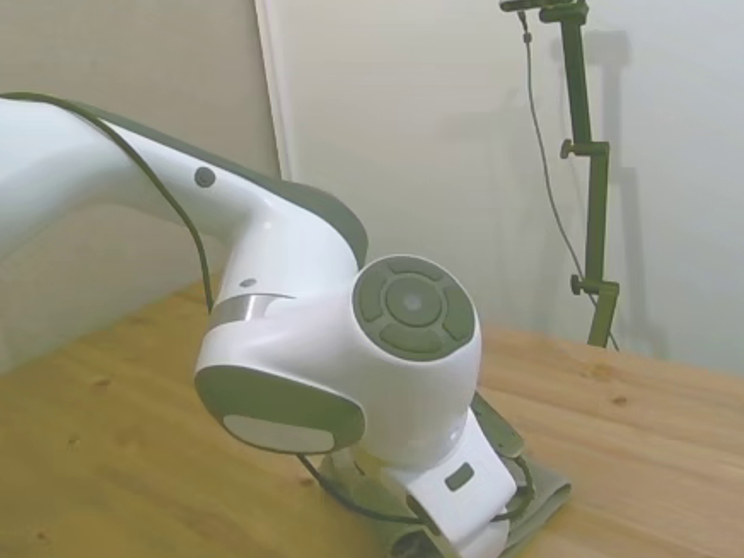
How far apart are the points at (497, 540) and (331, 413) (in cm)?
18.3
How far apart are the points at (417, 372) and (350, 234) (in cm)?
13.4
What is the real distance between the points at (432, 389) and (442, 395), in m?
0.010
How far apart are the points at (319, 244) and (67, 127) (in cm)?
17.5
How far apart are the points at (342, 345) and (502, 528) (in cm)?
21.0
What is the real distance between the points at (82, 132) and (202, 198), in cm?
9.1
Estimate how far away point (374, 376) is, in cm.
36.9
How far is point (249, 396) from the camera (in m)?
0.388
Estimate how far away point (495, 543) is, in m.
0.467
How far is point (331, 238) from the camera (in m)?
0.458
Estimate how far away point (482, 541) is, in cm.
45.8
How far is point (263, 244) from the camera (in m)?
0.448
